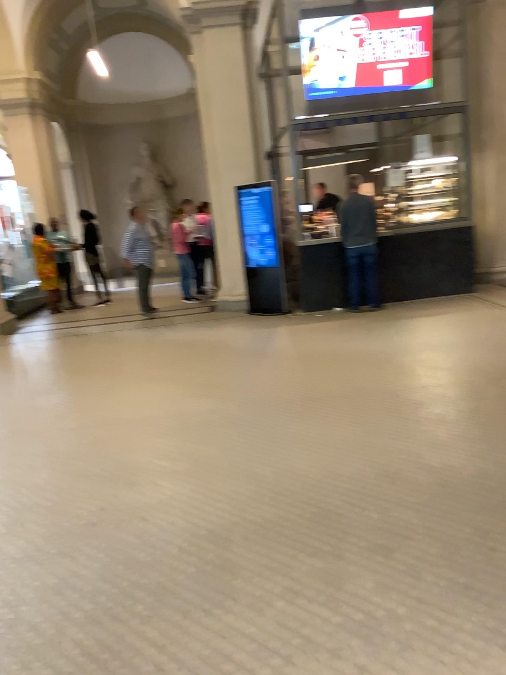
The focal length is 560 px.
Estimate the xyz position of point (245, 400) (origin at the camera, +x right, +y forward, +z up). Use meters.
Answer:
(-0.07, 4.38, -0.51)

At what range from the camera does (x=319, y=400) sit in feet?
13.9

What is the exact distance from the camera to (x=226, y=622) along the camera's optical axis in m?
2.06

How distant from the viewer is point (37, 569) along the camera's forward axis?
2502mm

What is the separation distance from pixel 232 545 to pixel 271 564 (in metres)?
0.24

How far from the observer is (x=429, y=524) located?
2.52 meters

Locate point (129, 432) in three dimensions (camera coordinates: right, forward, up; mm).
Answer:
(-891, 3998, -691)

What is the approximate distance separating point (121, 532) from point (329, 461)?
1218 mm

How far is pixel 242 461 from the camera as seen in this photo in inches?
132

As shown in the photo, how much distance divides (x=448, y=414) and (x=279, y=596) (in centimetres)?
203

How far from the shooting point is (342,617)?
2.03 metres

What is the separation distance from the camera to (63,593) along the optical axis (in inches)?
91.0

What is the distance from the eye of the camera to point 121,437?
3.92 m

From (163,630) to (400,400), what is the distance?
2.52 meters

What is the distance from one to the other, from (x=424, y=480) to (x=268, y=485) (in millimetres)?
816

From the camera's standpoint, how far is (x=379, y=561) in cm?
230

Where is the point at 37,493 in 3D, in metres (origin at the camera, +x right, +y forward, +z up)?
(-1.26, 3.24, -0.91)
